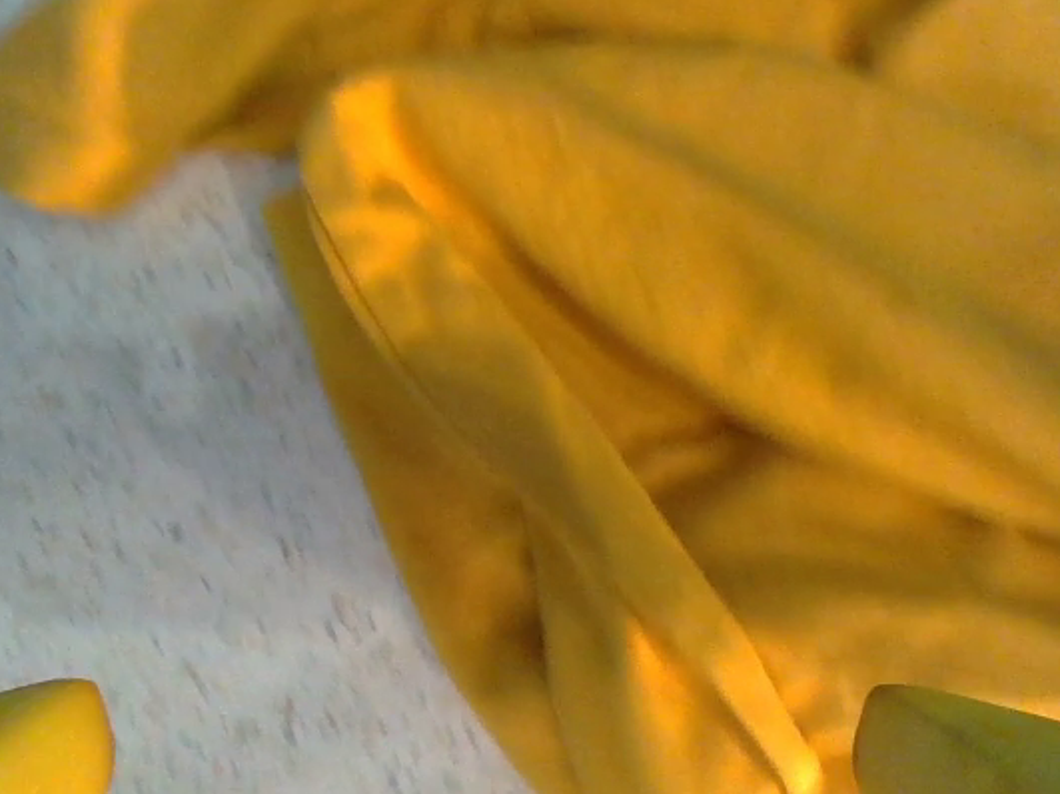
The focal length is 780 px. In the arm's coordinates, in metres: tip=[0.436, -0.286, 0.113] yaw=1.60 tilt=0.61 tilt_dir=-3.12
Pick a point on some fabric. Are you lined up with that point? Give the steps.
Fabric: pixel (695, 268)
Spot straight below the gripper: (479, 640)
Error right in the image ~ 0.044 m
Error up in the image ~ 0.078 m
Image right, in the arm's axes = (cos(yaw), sin(yaw)) = (cos(1.60), sin(1.60)) = (-0.029, 1.000)
Image up, in the arm's axes = (-sin(yaw), cos(yaw)) = (-1.000, -0.029)
Move = error right * image right + error up * image up = 0.044 * (-0.029, 1.000) + 0.078 * (-1.000, -0.029) = (-0.079, 0.042) m
Goal = tip + move = (0.436, -0.286) + (-0.079, 0.042) = (0.357, -0.244) m
Distance to move = sqrt((-0.079)**2 + 0.042**2) = 0.089 m
Lined up (within 0.02 m)? 0.089 >= 0.02, so no
